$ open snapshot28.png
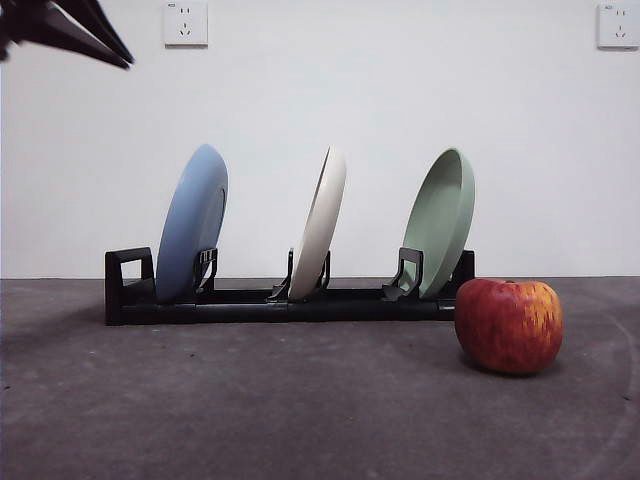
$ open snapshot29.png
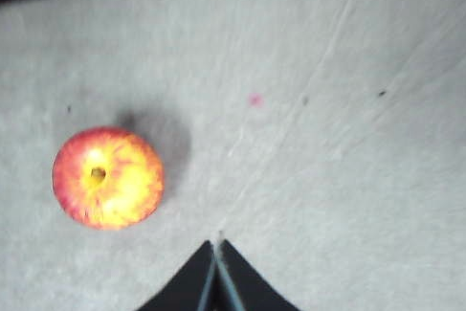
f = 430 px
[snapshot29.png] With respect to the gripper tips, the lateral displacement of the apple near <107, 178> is 2.9 inches to the left.
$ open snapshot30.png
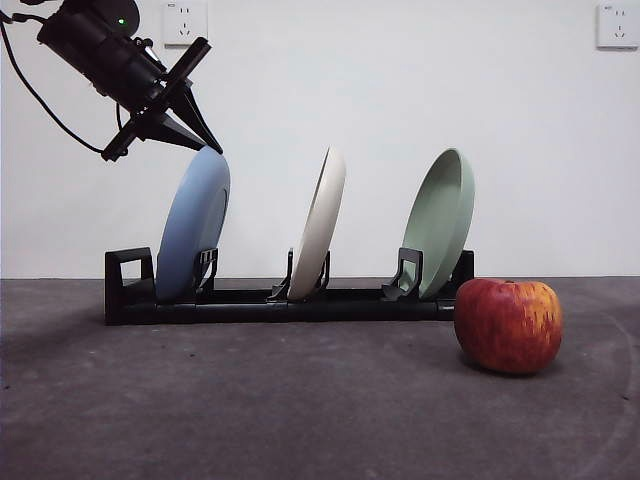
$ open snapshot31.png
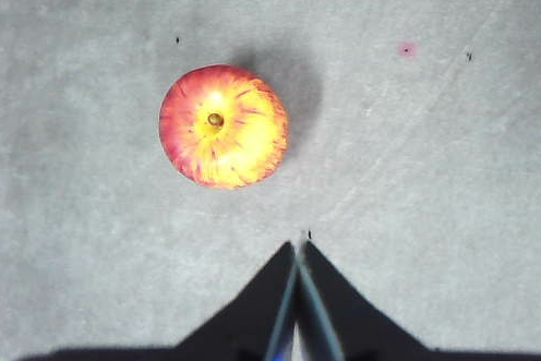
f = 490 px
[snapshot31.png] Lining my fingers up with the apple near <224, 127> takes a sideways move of 1.7 inches to the left.
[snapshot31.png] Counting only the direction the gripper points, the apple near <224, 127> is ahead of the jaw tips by 6.1 inches.
